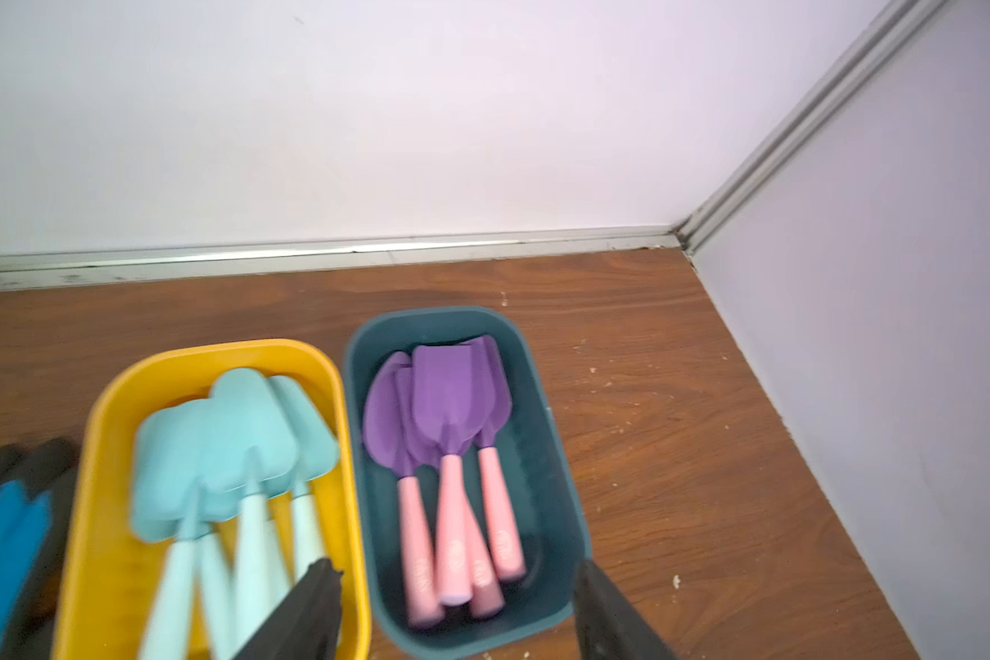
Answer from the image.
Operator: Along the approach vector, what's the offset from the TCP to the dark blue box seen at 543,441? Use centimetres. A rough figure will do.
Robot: Around 21 cm forward.
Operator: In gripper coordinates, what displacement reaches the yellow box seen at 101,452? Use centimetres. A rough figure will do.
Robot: The TCP reaches the yellow box seen at 101,452 after a tool-frame translation of 23 cm left, 8 cm down and 13 cm forward.
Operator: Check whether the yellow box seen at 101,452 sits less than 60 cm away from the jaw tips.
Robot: Yes.
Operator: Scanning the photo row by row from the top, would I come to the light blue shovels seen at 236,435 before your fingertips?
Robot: Yes.
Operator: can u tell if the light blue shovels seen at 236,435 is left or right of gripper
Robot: From what I can see, left.
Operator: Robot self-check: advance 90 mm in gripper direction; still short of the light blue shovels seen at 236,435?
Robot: Yes.
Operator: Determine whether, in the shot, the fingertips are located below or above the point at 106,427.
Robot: The fingertips appear below the point at 106,427 in the shot.
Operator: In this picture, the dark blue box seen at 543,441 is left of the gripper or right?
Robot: I'd say right.
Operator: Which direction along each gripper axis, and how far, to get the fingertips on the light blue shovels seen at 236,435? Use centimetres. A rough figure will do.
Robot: Move the gripper 16 cm left, 9 cm down and 16 cm forward.
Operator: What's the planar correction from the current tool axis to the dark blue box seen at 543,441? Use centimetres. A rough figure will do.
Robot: The alignment correction needed for the dark blue box seen at 543,441 in the gripper's own frame is 8 cm right and 13 cm down.
